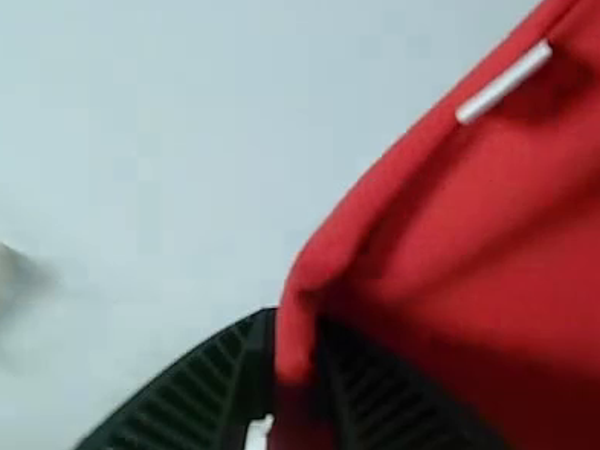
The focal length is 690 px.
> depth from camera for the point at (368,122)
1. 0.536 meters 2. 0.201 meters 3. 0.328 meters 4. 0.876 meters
1
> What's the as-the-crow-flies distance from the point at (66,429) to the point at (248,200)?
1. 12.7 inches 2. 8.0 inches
1
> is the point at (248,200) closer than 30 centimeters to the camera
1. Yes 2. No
2
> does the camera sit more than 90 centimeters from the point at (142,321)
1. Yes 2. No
2
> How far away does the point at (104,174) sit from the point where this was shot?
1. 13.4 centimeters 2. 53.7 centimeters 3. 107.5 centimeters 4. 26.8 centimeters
2
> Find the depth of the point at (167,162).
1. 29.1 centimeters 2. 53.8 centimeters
2
